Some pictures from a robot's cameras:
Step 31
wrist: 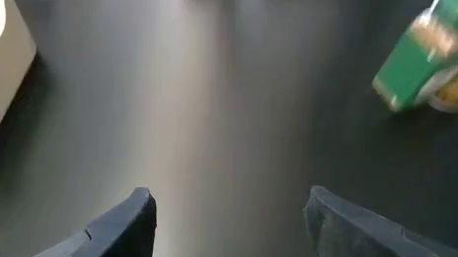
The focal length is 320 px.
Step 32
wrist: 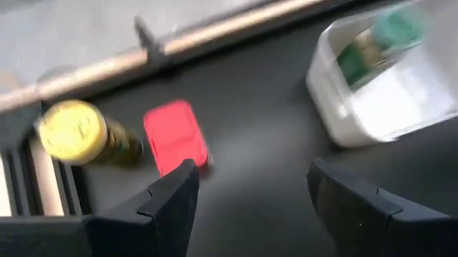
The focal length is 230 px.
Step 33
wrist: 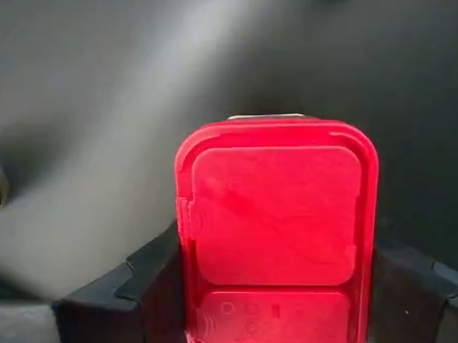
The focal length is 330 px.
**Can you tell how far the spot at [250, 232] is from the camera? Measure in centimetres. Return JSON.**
{"answer_cm": 7.7}

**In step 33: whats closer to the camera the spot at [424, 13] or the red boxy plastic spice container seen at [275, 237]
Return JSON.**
{"answer": "red boxy plastic spice container seen at [275, 237]"}

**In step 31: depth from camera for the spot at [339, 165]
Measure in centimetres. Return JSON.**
{"answer_cm": 29.7}

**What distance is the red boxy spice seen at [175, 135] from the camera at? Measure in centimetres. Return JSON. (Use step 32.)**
{"answer_cm": 22.1}

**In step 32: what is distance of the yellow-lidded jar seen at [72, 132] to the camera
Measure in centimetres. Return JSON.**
{"answer_cm": 19.3}

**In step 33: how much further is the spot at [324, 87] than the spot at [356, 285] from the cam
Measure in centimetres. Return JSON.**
{"answer_cm": 13.2}

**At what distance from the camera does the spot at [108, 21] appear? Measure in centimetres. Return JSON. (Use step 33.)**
{"answer_cm": 20.1}

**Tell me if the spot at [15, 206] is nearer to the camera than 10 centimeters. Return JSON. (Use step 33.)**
{"answer": false}

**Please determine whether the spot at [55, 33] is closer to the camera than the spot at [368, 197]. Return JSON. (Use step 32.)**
{"answer": false}

